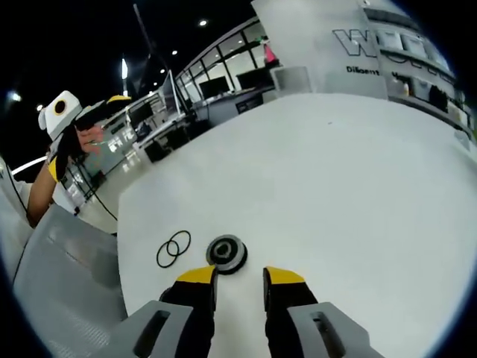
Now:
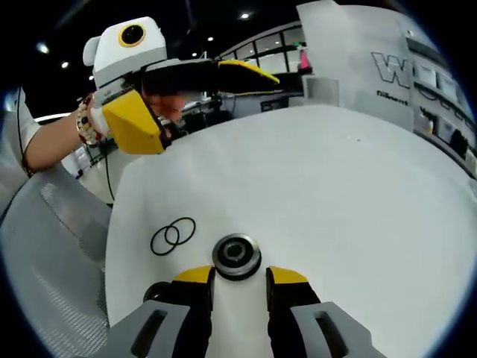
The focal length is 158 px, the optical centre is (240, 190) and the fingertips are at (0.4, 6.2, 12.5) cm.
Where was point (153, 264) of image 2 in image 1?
[161, 276]
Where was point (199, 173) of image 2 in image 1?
[186, 188]
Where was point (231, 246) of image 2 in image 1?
[220, 246]
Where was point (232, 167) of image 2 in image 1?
[214, 176]
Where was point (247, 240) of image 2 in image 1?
[232, 239]
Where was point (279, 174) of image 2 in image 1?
[257, 174]
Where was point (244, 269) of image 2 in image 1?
[232, 263]
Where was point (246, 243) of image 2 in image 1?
[231, 241]
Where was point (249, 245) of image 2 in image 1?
[234, 243]
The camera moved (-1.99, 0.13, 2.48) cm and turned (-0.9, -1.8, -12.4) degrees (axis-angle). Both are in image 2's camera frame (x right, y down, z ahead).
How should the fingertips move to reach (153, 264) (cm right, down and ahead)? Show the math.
Match in image 1: (161, 276)
Lens distortion: large, but it mostly cancels out here
With the camera's turn undone = (161, 276) rotated by (0.9, 1.8, 12.4) degrees = (152, 254)
Shift in y = 254 - 264 = -10 px
Pixels from centre = 254 - 190 = 64 px
Depth = (focal length · move down - pixels from centre · move ahead) / shift = (158 · 0.13 - 64 · 2.48) / (-10) = (20.54 - 158.72) / (-10) = -138.18 / (-10) = 13.8 cm
Right of the camera ≈ -9.4 cm
Down from the camera ≈ 8.0 cm
Offset = (right, down, depth) - fingertips = (-9.4, 8.0, 13.8) - (0.4, 6.2, 12.5) = (-9.8, 1.8, 1.3) cm
Between the fingers? no
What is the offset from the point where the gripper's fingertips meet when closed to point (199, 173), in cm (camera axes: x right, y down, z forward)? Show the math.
Match in image 1: (186, 188)
Lens distortion: small
With the camera's turn undone = (186, 188) rotated by (0.9, 1.8, 12.4) degrees = (193, 175)
Shift in x = 193 - 199 = -6 px, too small to triangulate
Estimated depth ≈ 29.2 cm
Right of the camera ≈ -7.8 cm
Down from the camera ≈ -3.3 cm
Offset = (right, down, depth) - fingertips = (-7.8, -3.3, 29.2) - (0.4, 6.2, 12.5) = (-8.2, -9.5, 16.7) cm
Between the fingers? no
